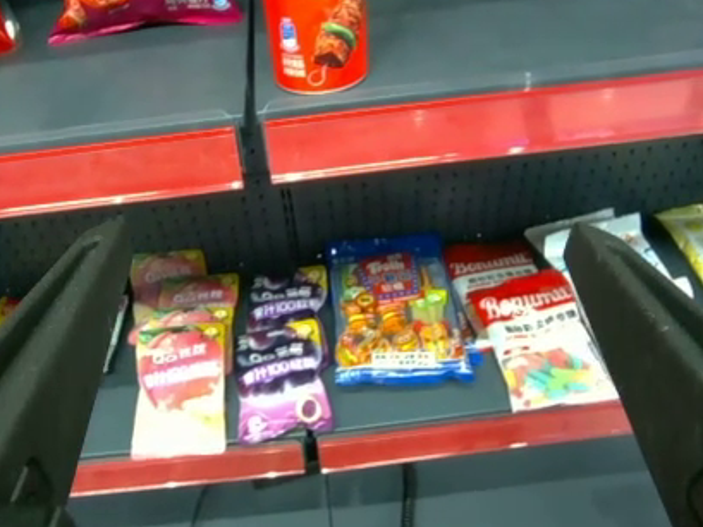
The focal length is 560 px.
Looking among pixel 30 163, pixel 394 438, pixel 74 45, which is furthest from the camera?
pixel 394 438

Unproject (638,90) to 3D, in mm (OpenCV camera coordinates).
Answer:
(177, -107, 357)

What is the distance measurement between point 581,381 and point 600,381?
0.02 m

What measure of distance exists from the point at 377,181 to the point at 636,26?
39.5 cm

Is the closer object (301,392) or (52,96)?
(52,96)

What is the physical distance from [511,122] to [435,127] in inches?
1.88

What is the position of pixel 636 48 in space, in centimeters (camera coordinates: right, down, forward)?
(18.3, -13.8, 37.2)

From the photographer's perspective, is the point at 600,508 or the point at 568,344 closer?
the point at 568,344

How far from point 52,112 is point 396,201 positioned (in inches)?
19.47

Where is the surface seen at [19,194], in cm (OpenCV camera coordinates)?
(-21.4, -4.4, 34.6)

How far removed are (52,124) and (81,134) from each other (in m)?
0.03

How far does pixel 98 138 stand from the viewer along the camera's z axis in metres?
0.34

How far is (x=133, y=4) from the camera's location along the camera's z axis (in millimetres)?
455

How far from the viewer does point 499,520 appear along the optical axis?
949 millimetres

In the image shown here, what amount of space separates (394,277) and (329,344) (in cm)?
12.7

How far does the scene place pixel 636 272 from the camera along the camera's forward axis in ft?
0.37

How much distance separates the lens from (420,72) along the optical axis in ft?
1.20

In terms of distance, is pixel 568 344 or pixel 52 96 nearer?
pixel 52 96

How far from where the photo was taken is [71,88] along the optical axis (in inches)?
15.70

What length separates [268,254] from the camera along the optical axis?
820mm

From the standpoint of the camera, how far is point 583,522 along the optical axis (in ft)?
3.11

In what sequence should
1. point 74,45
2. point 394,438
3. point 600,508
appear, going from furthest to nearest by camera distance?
point 600,508 > point 394,438 > point 74,45

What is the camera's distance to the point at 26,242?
0.74 m
